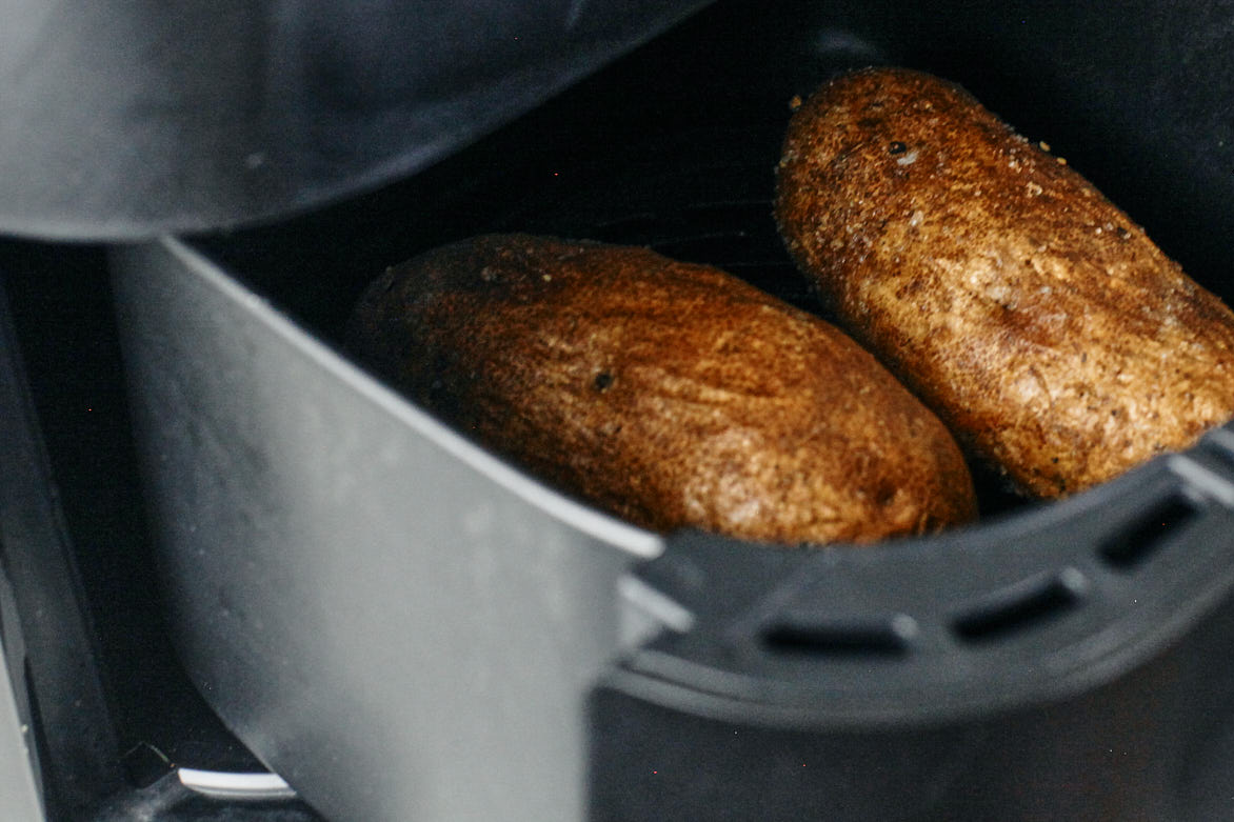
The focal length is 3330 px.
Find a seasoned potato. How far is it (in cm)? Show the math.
Location: (662, 389)
Opposite edges: (365, 295), (969, 493)
Size in the image = sqrt((969 - 365)**2 + (493 - 295)**2) = 636 px
Physical size ~ 11.8 cm
Depth = focal length * physical size / size in the image = 3330 * 11.8 / 636 = 61.8 cm
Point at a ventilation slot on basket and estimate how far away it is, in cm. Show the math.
Location: (841, 638)
Opposite edges: (764, 638), (917, 633)
Size in the image = sqrt((917 - 764)**2 + (638 - 633)**2) = 153 px
Physical size ~ 2.2 cm
Depth = focal length * physical size / size in the image = 3330 * 2.2 / 153 = 47.9 cm
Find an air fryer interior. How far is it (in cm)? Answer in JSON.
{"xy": [1047, 32], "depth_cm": 68.9}
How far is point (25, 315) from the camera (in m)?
0.577
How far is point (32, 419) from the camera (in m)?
0.583
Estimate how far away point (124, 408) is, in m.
0.600
